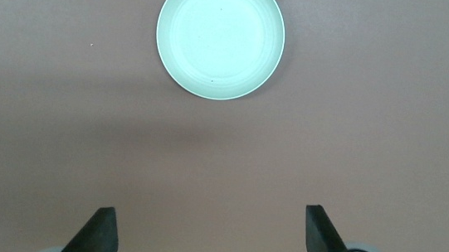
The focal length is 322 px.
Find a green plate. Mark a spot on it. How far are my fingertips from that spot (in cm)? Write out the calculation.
Where the fingertips would meet: pixel (211, 212), depth: about 16.4 cm
Green plate: pixel (220, 34), depth: about 57.6 cm
Ahead = object depth - fingertip depth = 57.6 - 16.4 = 41.2 cm
Right of the fingertips: about -1.1 cm
Down from the fingertips: about -17.0 cm
Total distance = sqrt(ahead^2 + right^2 + down^2) = sqrt(41.2^2 + (-1.1)^2 + (-17.0)^2) = 44.6 cm
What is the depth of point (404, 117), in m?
0.593
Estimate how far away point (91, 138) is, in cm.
62.0
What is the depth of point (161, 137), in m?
0.615
